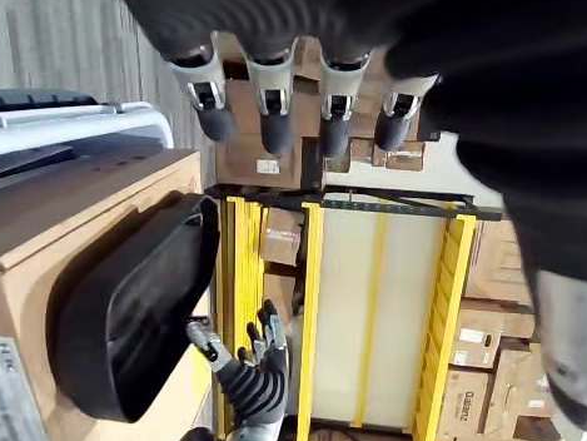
Do you think point (242, 370) or point (472, 293) is closer to the camera? Answer in a sentence.
Answer: Measured from the camera, the closer of point (242, 370) and point (472, 293) is point (242, 370).
What's the z-distance of point (13, 311) from the camera? [inches] Tell me briefly.
Answer: Along the camera's viewing axis, point (13, 311) is 8.6 inches out.
What is the depth value of point (436, 258)? [inches] Tell me briefly.
Answer: The z-distance from the camera to point (436, 258) is 76.9 inches.
Pick the nearer of point (23, 412) and point (457, 300). Answer in a sentence.
Answer: Of point (457, 300) and point (23, 412), the one nearer the lens is point (23, 412).
What's the camera depth reading for point (586, 25)? [inches] Tell me briefly.
Answer: The picture puts point (586, 25) at a depth of 2.7 inches.
How much distance lies between point (23, 412) and point (13, 311), point to point? [inches] Tell me briefly.
Answer: The estimated distance from point (13, 311) to point (23, 412) is 3.0 inches.
